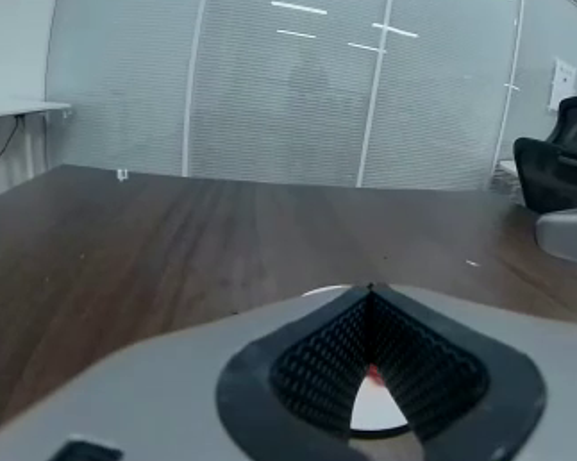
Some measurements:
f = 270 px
distance from camera to pixel (x=181, y=36) (m)	1.298
more distant: pixel (x=522, y=0) or pixel (x=129, y=281)	pixel (x=522, y=0)
pixel (x=388, y=113) depth (from camera) (m)	1.459
depth at pixel (x=568, y=63) (m)	1.149
pixel (x=411, y=0) depth value (m)	1.104
